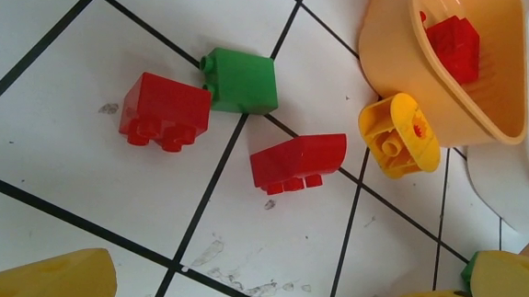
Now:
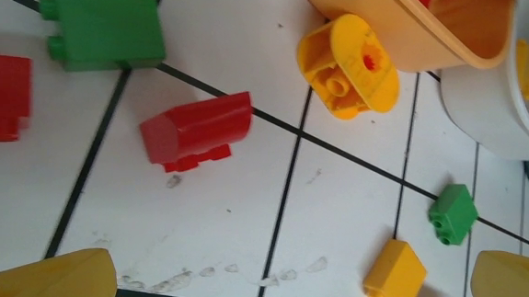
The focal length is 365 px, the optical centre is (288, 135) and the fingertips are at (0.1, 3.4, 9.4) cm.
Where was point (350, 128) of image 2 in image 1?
[396, 186]
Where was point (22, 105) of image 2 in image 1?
[203, 120]
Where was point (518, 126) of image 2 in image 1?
out of view
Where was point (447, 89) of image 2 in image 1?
[473, 166]
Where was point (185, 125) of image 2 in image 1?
[303, 150]
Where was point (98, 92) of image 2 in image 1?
[226, 127]
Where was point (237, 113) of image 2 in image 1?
[336, 148]
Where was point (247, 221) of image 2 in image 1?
[320, 249]
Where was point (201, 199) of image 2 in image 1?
[288, 223]
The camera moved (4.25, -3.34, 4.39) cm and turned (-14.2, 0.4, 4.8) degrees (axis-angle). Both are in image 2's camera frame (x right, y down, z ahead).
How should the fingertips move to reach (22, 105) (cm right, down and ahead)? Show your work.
Same point in image 1: (203, 120)
Lens distortion: small
With the camera's turn undone = (203, 120) rotated by (14.2, -0.4, -4.8) degrees = (192, 34)
Disparity in x = 192 - 22 = 170 px
Pixels from centre = 192 - 288 = -96 px
Depth = (focal length * move right - pixels from centre * move ahead) / disparity = (365 * 4.25 - (-96) * 4.39) / 170 = (1551.25 - (-421.44)) / 170 = 1972.69 / 170 = 11.6 cm
Right of the camera ≈ -8.6 cm
Down from the camera ≈ -1.0 cm
From the fingertips = (right, down, depth) - fingertips = (-8.6, -1.0, 11.6) - (0.1, 3.4, 9.4) = (-8.7, -4.4, 2.2) cm
Between the fingers? no
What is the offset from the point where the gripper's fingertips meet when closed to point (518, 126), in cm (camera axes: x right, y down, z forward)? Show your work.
Same point in image 1: out of view, so can't triangulate
Depth ≈ 26.9 cm
Right of the camera ≈ 17.2 cm
Down from the camera ≈ -0.7 cm
From the fingertips = (right, down, depth) - fingertips = (17.2, -0.7, 26.9) - (0.1, 3.4, 9.4) = (17.1, -4.1, 17.5) cm
Between the fingers? no
